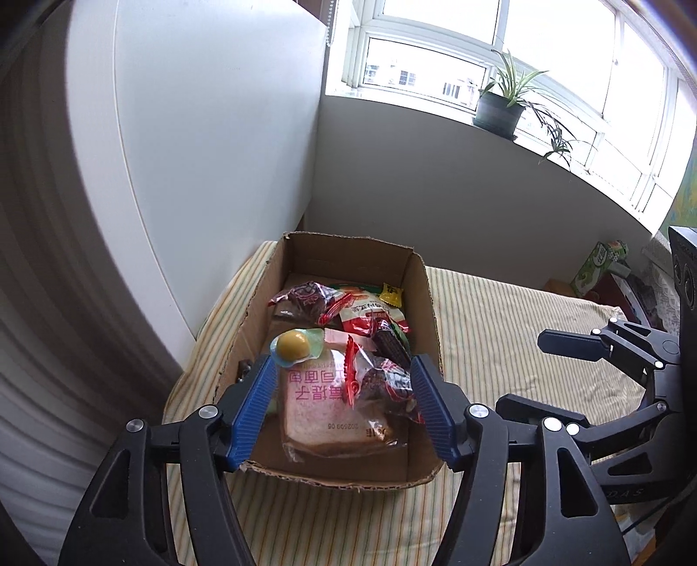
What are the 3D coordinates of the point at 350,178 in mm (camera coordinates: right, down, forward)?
(20, -316, 720)

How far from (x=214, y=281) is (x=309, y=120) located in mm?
456

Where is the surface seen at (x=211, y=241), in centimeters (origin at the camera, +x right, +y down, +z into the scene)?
(-14.0, -5.0, 25.8)

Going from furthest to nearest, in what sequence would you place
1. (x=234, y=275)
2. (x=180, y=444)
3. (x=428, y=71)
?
(x=428, y=71), (x=234, y=275), (x=180, y=444)

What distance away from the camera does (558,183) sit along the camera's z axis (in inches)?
23.53

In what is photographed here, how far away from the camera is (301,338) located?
0.706 feet

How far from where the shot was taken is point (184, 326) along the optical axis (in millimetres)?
215

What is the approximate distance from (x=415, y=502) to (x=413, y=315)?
197 mm

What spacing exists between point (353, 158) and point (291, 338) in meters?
0.620

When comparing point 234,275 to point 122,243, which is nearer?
point 122,243

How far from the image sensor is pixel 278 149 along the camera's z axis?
0.397m

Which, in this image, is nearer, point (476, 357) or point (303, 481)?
point (303, 481)

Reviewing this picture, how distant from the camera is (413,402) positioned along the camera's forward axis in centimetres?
19.4

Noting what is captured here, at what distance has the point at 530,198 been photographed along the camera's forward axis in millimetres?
659

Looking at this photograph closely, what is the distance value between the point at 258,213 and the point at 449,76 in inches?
53.38

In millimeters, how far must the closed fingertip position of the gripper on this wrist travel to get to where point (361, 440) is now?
87

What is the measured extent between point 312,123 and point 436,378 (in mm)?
653

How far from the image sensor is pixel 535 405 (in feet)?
0.322

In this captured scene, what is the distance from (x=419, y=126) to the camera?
1.930ft

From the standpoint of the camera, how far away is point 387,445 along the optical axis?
175 mm

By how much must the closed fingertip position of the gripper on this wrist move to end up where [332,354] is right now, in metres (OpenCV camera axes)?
(-0.010, 0.022, 0.097)

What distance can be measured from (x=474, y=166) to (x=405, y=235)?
12.34 inches

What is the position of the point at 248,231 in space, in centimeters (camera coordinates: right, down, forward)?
(-13.5, -8.1, 35.7)

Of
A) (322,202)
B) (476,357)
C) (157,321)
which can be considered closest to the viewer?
(157,321)

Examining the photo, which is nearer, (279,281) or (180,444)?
(180,444)

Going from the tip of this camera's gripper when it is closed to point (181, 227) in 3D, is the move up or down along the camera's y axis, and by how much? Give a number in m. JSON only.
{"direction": "up", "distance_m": 0.088}

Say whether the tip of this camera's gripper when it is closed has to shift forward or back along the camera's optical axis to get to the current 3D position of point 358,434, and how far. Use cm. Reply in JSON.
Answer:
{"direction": "forward", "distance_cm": 4.3}
